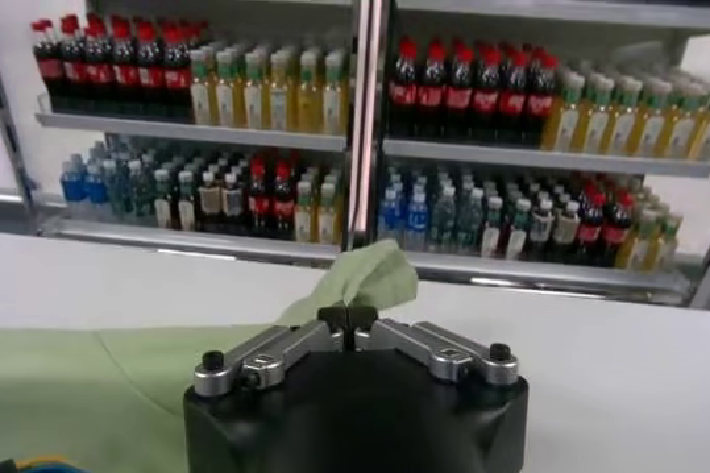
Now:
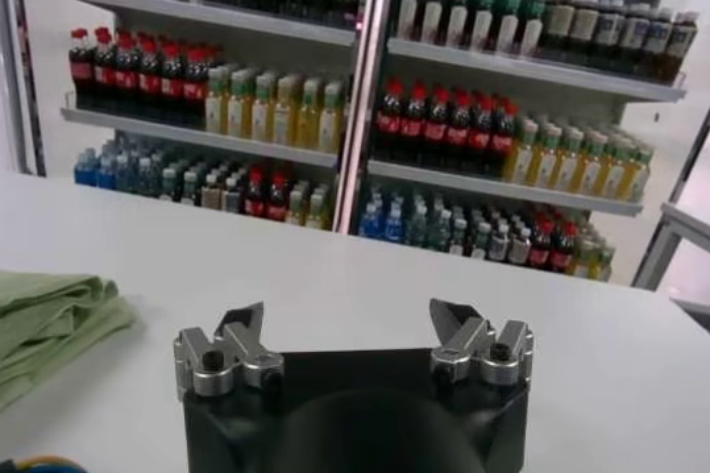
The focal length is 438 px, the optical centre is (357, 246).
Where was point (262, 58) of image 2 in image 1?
[254, 31]
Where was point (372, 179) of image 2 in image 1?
[389, 160]
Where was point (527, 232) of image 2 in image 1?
[575, 206]
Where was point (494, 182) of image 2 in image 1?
[533, 152]
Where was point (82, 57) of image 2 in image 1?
[48, 52]
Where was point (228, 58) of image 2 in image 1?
[215, 35]
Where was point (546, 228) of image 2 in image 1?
[596, 200]
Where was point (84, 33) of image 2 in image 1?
[48, 24]
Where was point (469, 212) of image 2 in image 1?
[504, 187]
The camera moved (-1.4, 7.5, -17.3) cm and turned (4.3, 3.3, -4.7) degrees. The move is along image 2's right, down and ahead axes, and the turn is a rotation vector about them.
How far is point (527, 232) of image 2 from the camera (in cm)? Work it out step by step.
Match in image 1: (575, 206)
Lens distortion: small
Corrected for the turn = (575, 206) rotated by (-4.3, -3.3, 4.7) degrees = (545, 256)
Disparity in y = 256 - 232 = 24 px
Pixels from centre = 256 - 246 = 10 px
Depth = (focal length * move down - pixels from centre * move ahead) / disparity = (438 * 7.5 - 10 * (-17.3)) / 24 = (3285 - (-173)) / 24 = 3458 / 24 = 144.1 cm
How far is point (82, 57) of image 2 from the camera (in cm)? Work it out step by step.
Match in image 1: (48, 52)
Lens distortion: small
Corrected for the turn = (48, 52) rotated by (-4.3, -3.3, 4.7) degrees = (36, 57)
Disparity in x = 36 - 82 = -46 px
Pixels from centre = 36 - 357 = -321 px
Depth = (focal length * move right - pixels from centre * move ahead) / disparity = (438 * (-1.4) - (-321) * (-17.3)) / (-46) = (-613.2 - 5553.3) / (-46) = -6166.5 / (-46) = 134.1 cm
